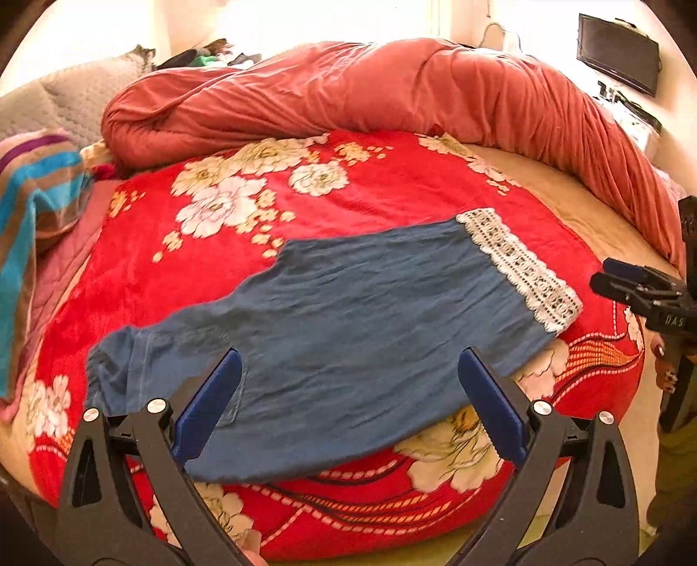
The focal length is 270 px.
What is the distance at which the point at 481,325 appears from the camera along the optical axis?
0.237 m

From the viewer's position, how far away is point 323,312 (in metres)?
0.254

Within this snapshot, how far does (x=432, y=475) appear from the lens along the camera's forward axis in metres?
0.154

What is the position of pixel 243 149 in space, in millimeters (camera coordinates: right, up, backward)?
(-237, 292, -528)

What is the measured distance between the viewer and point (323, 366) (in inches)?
8.51

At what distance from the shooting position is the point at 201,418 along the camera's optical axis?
7.0 centimetres

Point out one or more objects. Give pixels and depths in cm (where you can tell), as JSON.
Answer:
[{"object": "striped towel", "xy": [31, 209]}, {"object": "white lace hem", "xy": [523, 270]}, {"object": "TV", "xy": [619, 52]}, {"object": "red floral blanket", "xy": [349, 196], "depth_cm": 41.0}, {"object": "rolled salmon duvet", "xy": [392, 96], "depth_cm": 53.8}]

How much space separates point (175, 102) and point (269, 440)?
0.810m

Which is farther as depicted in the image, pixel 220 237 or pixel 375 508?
pixel 220 237

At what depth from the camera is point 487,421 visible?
0.254 feet

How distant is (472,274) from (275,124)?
0.536m

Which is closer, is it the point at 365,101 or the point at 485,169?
the point at 485,169

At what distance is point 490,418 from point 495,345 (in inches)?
6.61

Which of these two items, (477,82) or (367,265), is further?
(477,82)

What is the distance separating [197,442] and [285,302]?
0.649 ft

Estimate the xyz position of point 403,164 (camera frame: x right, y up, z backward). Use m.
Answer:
(0.108, 0.225, -0.488)

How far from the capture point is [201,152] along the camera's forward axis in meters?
0.561

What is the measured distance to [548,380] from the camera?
192 millimetres
